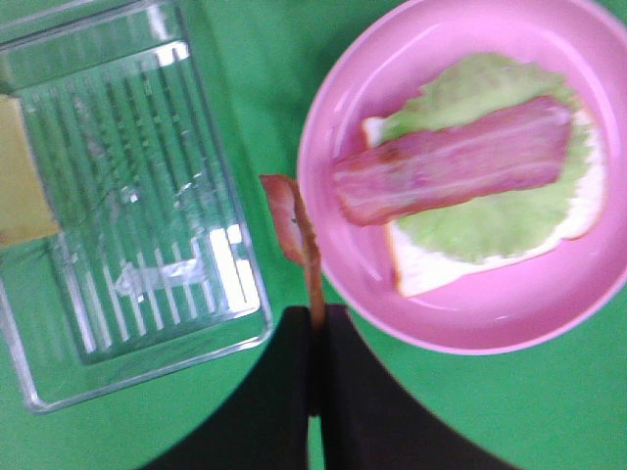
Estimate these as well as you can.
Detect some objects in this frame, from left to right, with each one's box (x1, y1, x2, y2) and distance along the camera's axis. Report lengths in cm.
1. yellow cheese slice: [0, 95, 59, 247]; 28.0 cm
2. clear plastic container: [0, 1, 271, 412]; 30.3 cm
3. pink bowl: [298, 0, 627, 354]; 29.8 cm
4. white bread slice: [362, 111, 605, 297]; 28.4 cm
5. green lettuce leaf: [383, 53, 591, 263]; 28.0 cm

